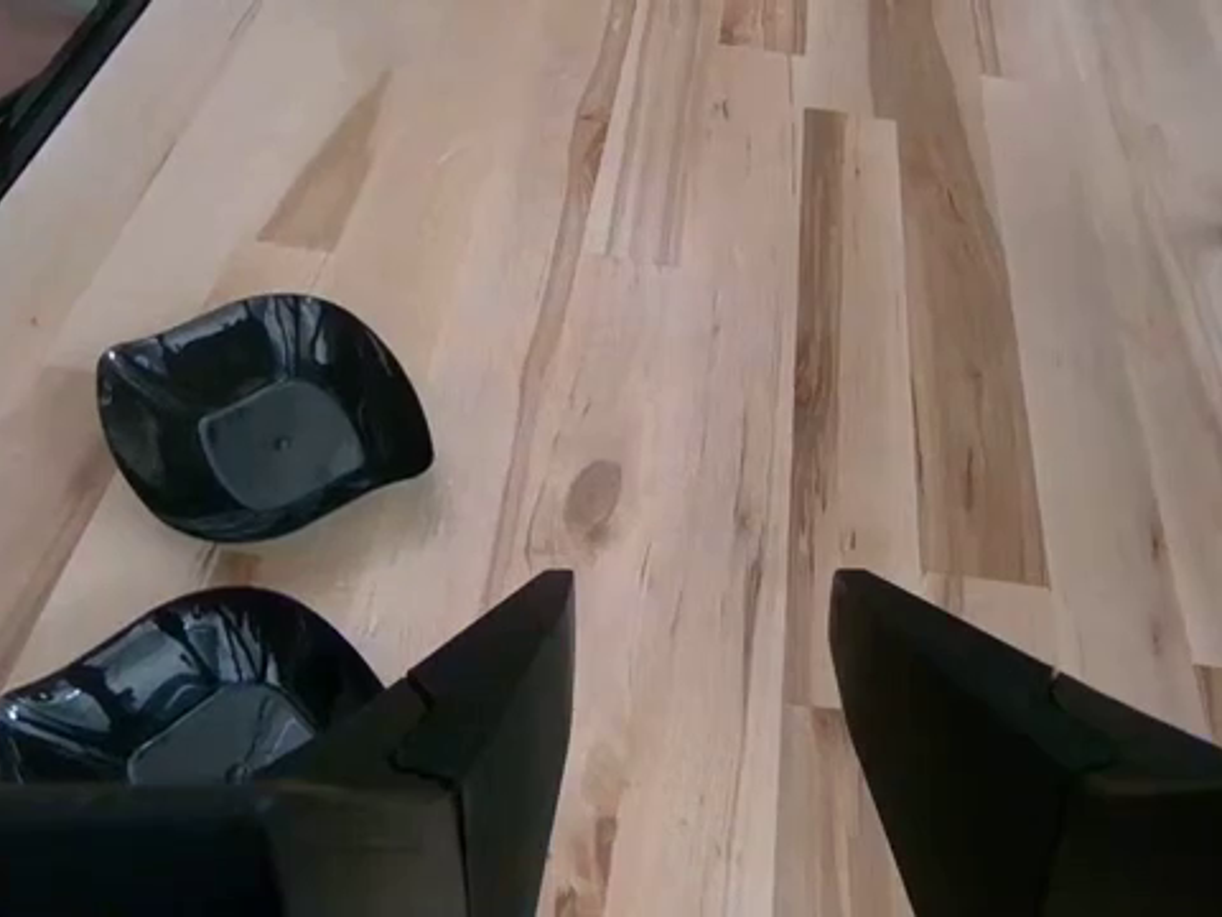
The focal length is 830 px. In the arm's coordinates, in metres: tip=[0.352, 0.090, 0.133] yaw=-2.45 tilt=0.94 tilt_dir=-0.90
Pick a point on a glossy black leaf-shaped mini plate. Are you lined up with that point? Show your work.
Glossy black leaf-shaped mini plate: pixel (260, 411)
Where the gripper would land if it went straight down: (659, 809)
Gap right in the image ≈ -0.134 m
Gap up in the image ≈ 0.122 m
Image right, in the arm's axes = (cos(yaw), sin(yaw)) = (cos(-2.45), sin(-2.45)) = (-0.770, -0.638)
Image up, in the arm's axes = (-sin(yaw), cos(yaw)) = (0.638, -0.770)
Move = gap right × image right + gap up × image up = -0.134 × (-0.770, -0.638) + 0.122 × (0.638, -0.770) = (0.181, -0.008) m
New position = tip + move = (0.352, 0.090) + (0.181, -0.008) = (0.533, 0.082) m
Length of the move = √(0.181² + (-0.008)²) = 0.181 m
Lined up (within 0.02 m)? 0.181 ≥ 0.02, so no
